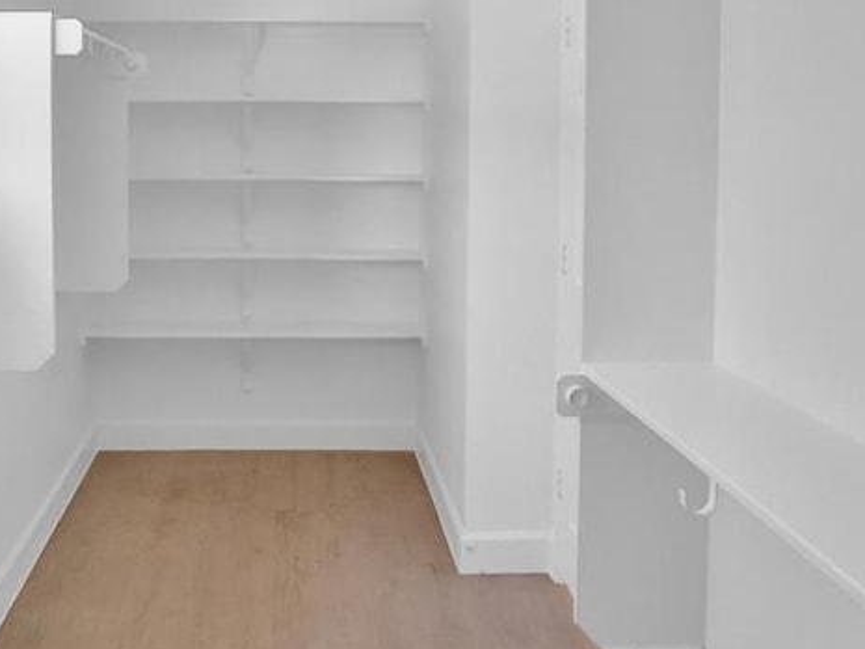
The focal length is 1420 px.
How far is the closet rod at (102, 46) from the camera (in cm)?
363.5
